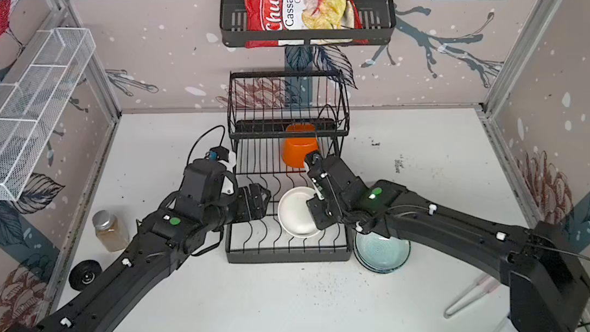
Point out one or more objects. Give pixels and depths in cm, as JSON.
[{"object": "small jar with brown contents", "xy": [110, 231], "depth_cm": 87.8}, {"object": "red cassava chips bag", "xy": [285, 6], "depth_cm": 88.5}]
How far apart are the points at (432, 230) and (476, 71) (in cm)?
81.6
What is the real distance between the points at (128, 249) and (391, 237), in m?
0.39
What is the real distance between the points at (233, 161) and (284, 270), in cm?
31.0
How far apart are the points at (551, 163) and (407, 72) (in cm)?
44.8
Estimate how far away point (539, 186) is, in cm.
104.8
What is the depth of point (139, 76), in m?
1.18
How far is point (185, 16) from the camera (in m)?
1.03
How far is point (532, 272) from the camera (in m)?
0.44
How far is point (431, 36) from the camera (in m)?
1.10
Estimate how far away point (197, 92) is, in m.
1.23
